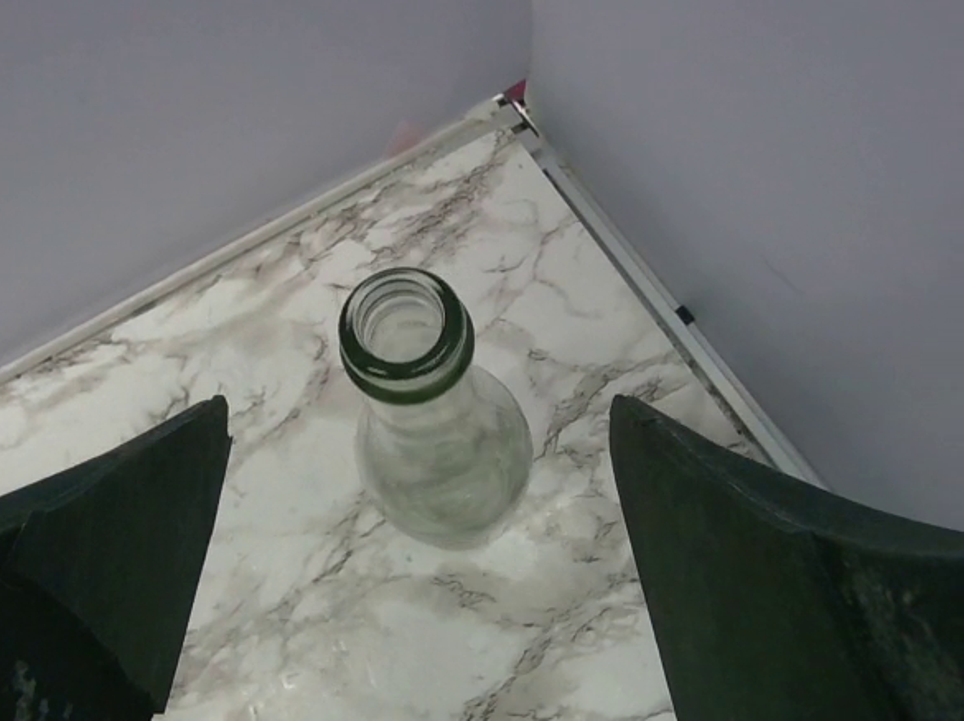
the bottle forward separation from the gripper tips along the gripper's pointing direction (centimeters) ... 1.2
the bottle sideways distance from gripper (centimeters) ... left by 0.2
